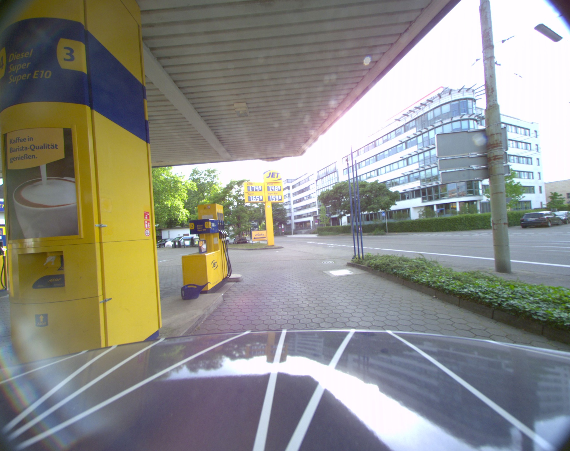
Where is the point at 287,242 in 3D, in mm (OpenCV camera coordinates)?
(353, 2422, 29233)

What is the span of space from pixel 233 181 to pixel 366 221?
33898mm

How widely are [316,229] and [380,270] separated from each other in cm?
4904

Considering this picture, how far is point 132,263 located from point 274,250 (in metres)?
16.4

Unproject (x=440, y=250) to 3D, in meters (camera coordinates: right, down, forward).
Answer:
(9.39, 1.51, 12.21)

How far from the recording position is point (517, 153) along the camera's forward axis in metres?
41.8

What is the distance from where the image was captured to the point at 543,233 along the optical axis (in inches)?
645

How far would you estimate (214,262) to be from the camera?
5228 millimetres

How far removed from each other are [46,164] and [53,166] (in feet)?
0.43

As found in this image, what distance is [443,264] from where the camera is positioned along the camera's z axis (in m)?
8.78

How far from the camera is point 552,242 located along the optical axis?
12.0m

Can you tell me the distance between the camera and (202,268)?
182 inches

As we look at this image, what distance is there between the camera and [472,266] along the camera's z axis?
313 inches

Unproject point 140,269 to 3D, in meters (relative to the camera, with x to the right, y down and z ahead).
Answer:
(-1.80, 0.55, 2.52)

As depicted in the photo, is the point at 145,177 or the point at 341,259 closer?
the point at 145,177

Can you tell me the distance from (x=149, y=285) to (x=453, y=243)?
60.3 feet

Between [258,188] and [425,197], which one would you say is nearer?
[258,188]

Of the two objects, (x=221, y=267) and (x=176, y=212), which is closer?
(x=221, y=267)

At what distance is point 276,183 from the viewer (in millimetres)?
21249

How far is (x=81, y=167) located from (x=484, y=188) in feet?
170

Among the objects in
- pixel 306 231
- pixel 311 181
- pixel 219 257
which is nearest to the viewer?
pixel 219 257

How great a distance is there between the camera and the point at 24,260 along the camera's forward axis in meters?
1.73

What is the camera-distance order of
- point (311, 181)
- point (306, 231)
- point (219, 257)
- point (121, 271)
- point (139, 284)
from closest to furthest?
1. point (121, 271)
2. point (139, 284)
3. point (219, 257)
4. point (306, 231)
5. point (311, 181)
